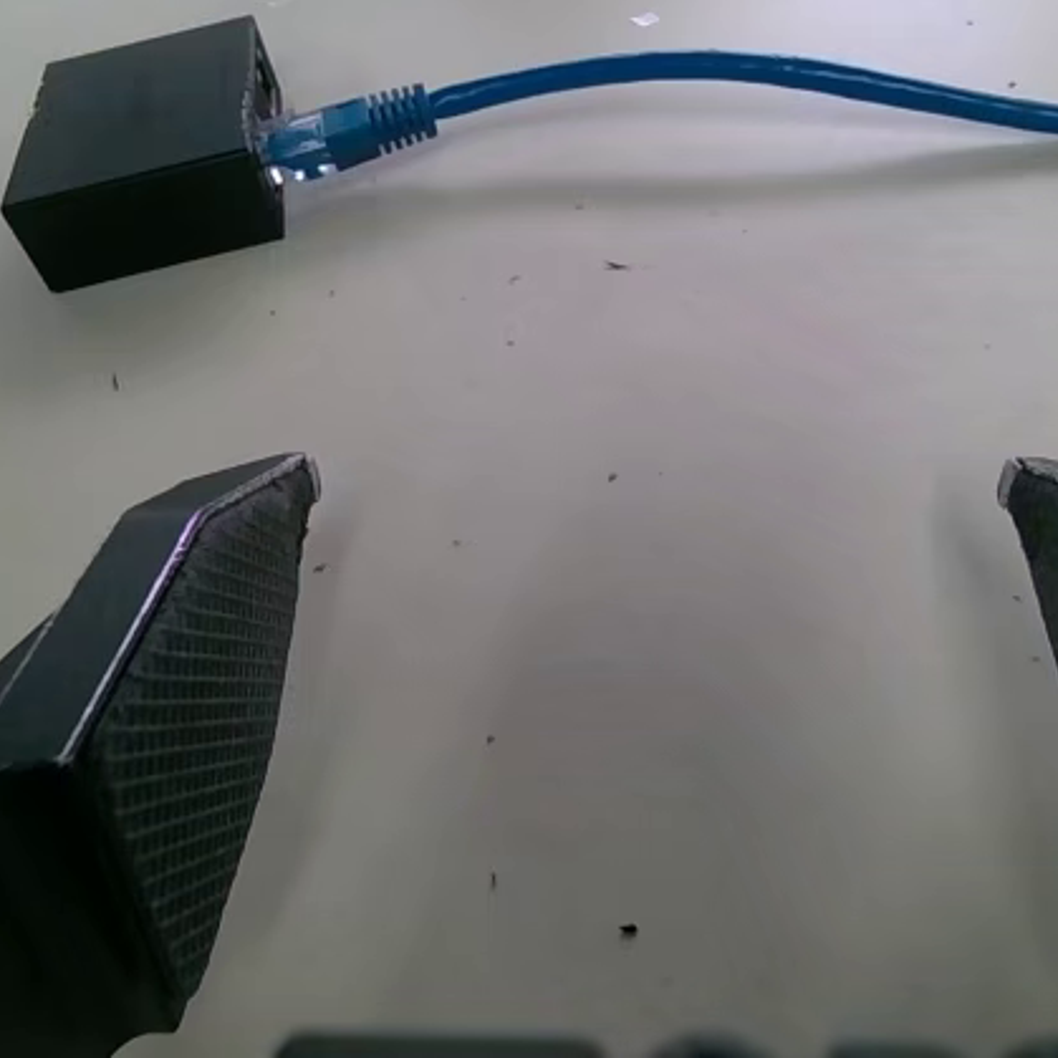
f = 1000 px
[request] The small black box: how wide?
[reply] 41 millimetres
